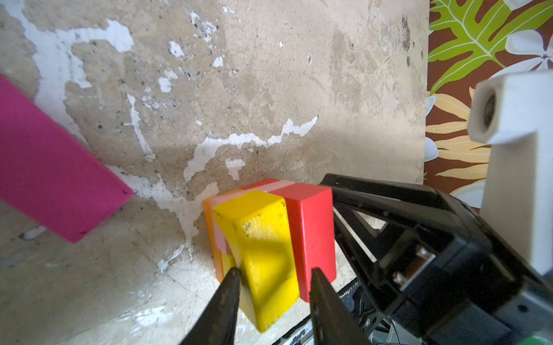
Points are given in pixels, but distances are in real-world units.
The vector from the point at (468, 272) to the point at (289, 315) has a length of 15.5cm.
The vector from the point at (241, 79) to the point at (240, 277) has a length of 12.4cm.
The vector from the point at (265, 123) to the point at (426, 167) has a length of 56.1cm.
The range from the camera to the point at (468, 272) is 9.2cm.
